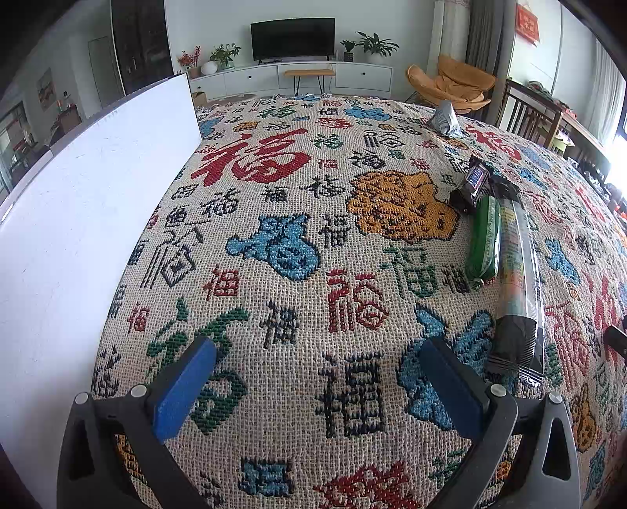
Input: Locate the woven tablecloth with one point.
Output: (298, 243)
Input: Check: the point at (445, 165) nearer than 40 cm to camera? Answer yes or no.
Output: Yes.
